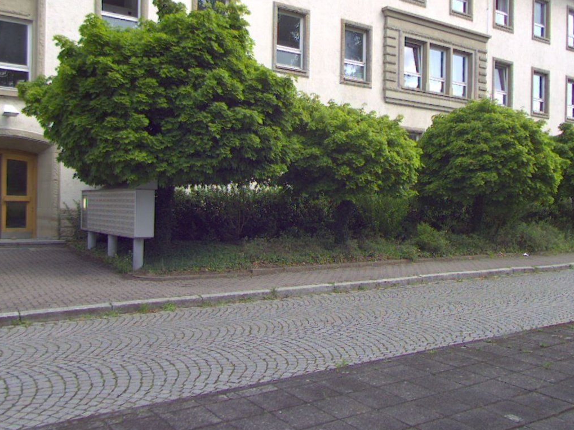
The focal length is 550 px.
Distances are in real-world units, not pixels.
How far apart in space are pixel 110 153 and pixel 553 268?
11265 mm

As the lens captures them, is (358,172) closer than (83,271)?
No

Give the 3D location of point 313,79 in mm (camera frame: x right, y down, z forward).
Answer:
(902, -4578, 19448)

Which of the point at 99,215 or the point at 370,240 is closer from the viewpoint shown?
the point at 99,215

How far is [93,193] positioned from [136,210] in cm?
253

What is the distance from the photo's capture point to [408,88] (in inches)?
864

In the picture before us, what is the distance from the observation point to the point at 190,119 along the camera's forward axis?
10019mm

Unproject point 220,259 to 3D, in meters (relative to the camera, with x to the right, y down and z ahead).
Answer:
(-1.43, 0.90, 11.77)

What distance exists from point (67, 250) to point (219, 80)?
5941 millimetres

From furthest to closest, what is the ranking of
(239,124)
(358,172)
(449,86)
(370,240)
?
(449,86) > (370,240) > (358,172) > (239,124)

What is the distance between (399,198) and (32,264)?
10.7 m

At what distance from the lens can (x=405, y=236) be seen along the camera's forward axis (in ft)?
60.6

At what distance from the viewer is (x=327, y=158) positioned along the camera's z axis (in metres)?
12.8

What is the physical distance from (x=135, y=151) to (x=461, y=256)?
979cm

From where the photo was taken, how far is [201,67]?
1029 cm

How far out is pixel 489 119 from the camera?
16.4 meters

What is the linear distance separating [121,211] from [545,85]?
23885 millimetres

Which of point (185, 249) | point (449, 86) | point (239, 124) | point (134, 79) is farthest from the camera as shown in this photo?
point (449, 86)

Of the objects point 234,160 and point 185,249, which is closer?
point 234,160

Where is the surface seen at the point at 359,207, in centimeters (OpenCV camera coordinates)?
(222, -22, 1748)

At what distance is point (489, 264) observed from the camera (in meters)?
14.2

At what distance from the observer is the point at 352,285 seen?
441 inches

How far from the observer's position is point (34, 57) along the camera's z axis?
46.2 feet
